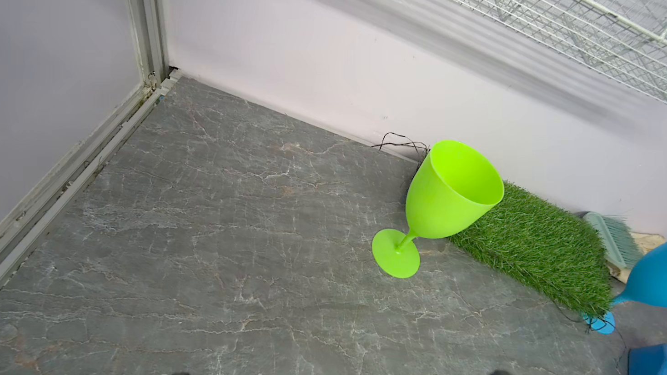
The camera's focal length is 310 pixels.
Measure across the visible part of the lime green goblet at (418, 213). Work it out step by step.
True size ~ 18.3 cm
Endpoints: (372, 253), (485, 157)
Size in pixels = sqrt((485 - 372)**2 + (253 - 157)**2) = 148 px
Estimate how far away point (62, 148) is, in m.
0.39
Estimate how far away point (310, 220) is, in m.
0.43
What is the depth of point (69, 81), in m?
0.37
